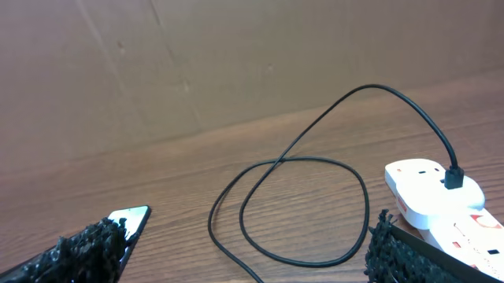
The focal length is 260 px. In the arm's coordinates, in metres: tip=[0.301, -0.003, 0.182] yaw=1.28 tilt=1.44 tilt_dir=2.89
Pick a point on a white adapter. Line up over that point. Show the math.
White adapter: at (429, 203)
Going straight down, the gripper lands: below the picture
Error right in the picture ≈ 0.142 m
Error up in the picture ≈ 0.112 m
Picture right, in the arm's axes = (cos(yaw), sin(yaw)) = (cos(1.28), sin(1.28)) = (0.287, 0.958)
Picture up, in the arm's axes = (-sin(yaw), cos(yaw)) = (-0.958, 0.287)
Move = error right × picture right + error up × picture up = 0.142 × (0.287, 0.958) + 0.112 × (-0.958, 0.287) = (-0.067, 0.168) m
New position = tip + move = (0.301, -0.003) + (-0.067, 0.168) = (0.234, 0.165) m
Length of the move = √((-0.067)² + 0.168²) = 0.181 m
Already lined up (within 0.02 m)? 0.181 ≥ 0.02, so no
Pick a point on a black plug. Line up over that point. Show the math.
Black plug: at (453, 174)
Going straight down, the gripper lands: below the picture
Error right in the picture ≈ 0.167 m
Error up in the picture ≈ 0.123 m
Picture right, in the arm's axes = (cos(yaw), sin(yaw)) = (cos(1.28), sin(1.28)) = (0.287, 0.958)
Picture up, in the arm's axes = (-sin(yaw), cos(yaw)) = (-0.958, 0.287)
Move = error right × picture right + error up × picture up = 0.167 × (0.287, 0.958) + 0.123 × (-0.958, 0.287) = (-0.070, 0.195) m
New position = tip + move = (0.301, -0.003) + (-0.070, 0.195) = (0.231, 0.192) m
Length of the move = √((-0.070)² + 0.195²) = 0.207 m
Already lined up (within 0.02 m)? 0.207 ≥ 0.02, so no
